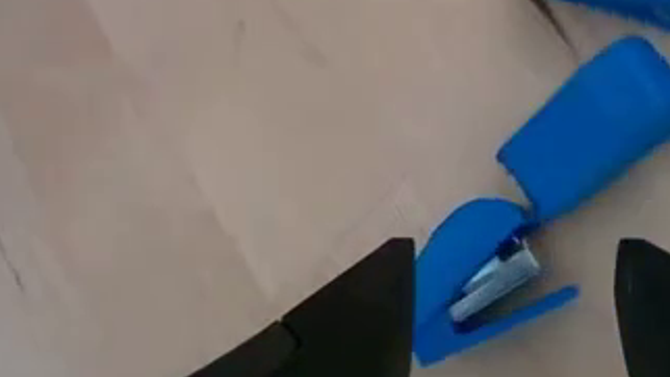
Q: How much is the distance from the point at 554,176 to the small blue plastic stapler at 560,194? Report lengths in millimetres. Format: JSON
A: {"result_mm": 4}
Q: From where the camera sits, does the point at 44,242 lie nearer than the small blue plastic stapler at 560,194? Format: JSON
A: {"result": false}
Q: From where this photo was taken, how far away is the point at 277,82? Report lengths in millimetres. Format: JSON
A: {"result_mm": 187}
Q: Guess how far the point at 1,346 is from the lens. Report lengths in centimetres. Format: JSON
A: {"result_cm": 22.3}
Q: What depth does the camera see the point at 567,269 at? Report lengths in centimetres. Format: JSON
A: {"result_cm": 14.2}
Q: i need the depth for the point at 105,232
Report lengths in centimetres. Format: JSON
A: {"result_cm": 20.9}
